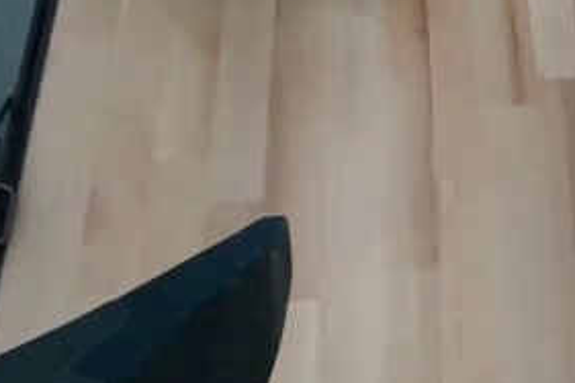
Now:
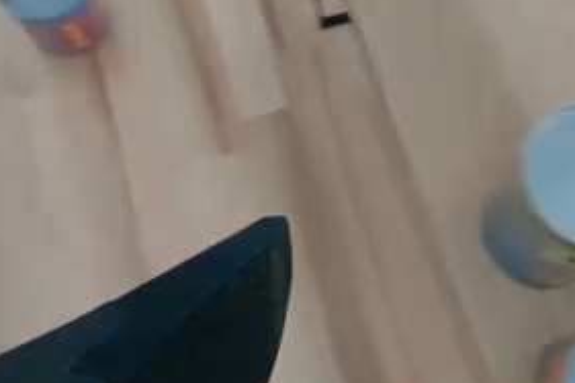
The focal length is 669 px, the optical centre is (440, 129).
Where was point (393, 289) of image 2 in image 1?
out of view
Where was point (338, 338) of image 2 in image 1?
out of view
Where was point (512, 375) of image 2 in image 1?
out of view
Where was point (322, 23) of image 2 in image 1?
out of view
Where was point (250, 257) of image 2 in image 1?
on the gripper
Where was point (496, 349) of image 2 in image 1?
out of view
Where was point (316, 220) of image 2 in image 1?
out of view
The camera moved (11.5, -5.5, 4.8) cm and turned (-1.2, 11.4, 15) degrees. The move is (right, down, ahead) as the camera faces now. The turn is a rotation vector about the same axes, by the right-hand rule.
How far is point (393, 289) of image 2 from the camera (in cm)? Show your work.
Match in image 1: out of view, so can't triangulate
Depth ≈ 50.3 cm
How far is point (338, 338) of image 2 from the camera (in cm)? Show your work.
Match in image 1: out of view, so can't triangulate
Depth ≈ 48.4 cm
